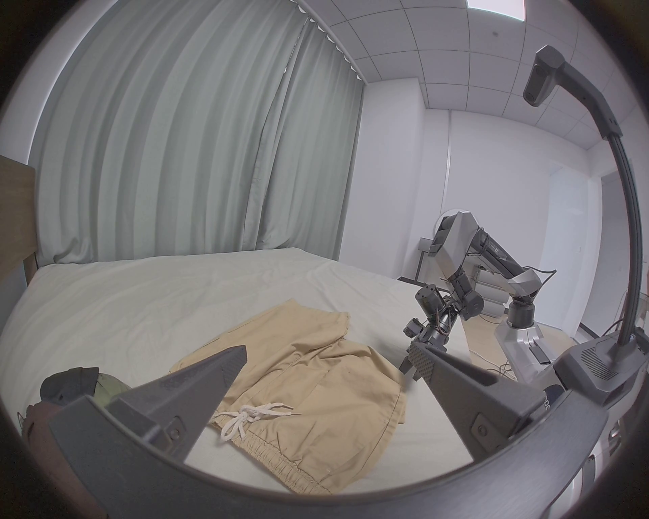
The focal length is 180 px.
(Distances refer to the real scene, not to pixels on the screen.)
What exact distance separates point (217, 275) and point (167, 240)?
488 mm

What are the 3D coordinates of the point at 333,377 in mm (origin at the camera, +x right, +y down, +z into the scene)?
(19, 243, 321)

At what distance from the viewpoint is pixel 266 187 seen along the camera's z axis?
1288mm

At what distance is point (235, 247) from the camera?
1277mm

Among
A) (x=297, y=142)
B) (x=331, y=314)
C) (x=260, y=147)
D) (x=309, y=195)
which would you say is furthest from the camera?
(x=309, y=195)

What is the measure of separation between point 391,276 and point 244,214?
6.091ft

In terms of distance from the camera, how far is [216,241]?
3.725ft

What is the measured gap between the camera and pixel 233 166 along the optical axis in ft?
3.429

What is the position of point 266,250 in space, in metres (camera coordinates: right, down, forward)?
(-0.487, -0.079, 1.439)

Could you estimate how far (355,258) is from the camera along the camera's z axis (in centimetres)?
236.6

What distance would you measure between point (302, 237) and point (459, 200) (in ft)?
7.487

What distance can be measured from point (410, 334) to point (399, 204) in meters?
2.044

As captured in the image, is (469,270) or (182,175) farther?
(469,270)

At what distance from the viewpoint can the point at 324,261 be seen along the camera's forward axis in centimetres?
141.4

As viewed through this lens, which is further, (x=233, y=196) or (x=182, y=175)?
(x=233, y=196)

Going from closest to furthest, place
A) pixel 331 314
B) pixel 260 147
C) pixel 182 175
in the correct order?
pixel 331 314 < pixel 182 175 < pixel 260 147

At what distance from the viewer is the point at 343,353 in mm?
389

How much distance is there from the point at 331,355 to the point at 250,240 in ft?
3.904

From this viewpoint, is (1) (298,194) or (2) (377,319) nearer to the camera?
(2) (377,319)

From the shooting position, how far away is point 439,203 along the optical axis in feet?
7.223

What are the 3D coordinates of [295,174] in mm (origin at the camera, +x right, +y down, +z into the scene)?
(-265, -776, 1496)

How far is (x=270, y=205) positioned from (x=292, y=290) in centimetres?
93.3

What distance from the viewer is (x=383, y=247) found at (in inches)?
86.50
